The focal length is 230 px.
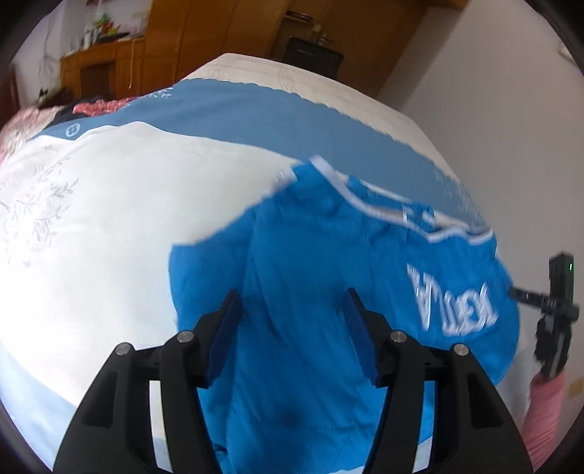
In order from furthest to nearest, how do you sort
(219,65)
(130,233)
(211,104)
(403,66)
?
(403,66) → (219,65) → (211,104) → (130,233)

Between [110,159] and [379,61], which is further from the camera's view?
[379,61]

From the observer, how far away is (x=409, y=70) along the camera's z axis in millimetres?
1532

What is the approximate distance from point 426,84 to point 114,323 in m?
2.282

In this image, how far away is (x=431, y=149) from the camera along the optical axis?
2.354ft

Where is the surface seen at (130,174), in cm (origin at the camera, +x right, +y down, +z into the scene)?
(-18.1, -7.3, 19.5)

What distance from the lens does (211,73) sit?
1.443 ft

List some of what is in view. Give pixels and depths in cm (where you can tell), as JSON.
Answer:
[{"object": "bed", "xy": [110, 204], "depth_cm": 17.1}, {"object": "patterned red bedding", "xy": [95, 108]}, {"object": "pink sleeve", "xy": [544, 419]}]

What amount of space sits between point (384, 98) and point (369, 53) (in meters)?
0.559

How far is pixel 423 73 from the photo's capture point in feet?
4.472

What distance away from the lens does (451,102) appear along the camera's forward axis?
1.125m

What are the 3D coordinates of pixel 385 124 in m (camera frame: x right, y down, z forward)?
(0.299, -0.369, 0.612)

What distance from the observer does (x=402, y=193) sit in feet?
1.206

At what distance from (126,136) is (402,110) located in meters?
2.229

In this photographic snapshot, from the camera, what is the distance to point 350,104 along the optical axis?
61.1cm

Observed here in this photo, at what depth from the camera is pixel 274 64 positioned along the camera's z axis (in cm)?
66.7

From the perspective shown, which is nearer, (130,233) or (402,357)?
(402,357)

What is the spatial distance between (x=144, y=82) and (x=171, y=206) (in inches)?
79.78
